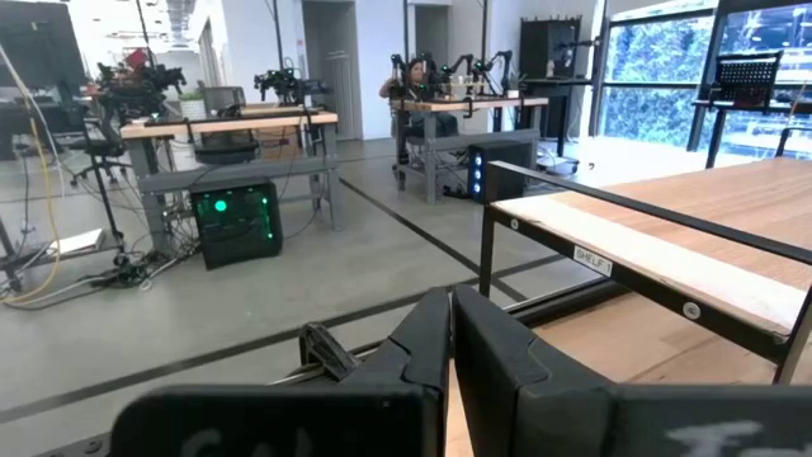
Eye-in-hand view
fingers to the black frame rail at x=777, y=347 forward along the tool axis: 3.8 centimeters.
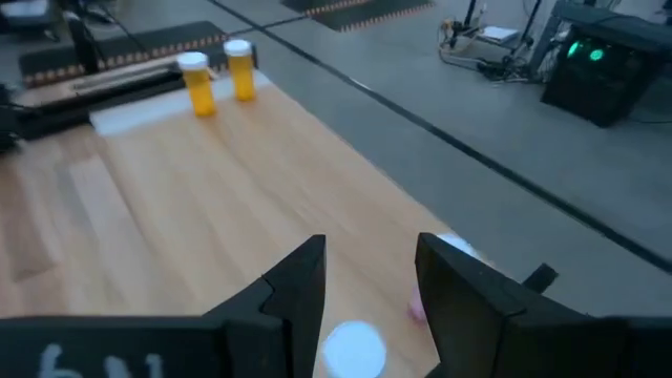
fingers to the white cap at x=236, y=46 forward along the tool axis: 28.2 centimeters.
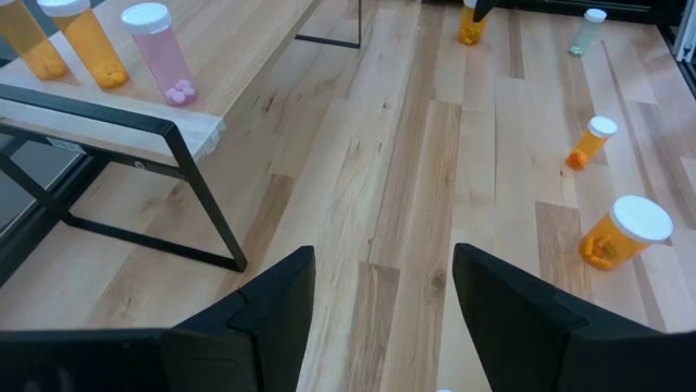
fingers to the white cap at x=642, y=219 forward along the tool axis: 17.7 centimeters.
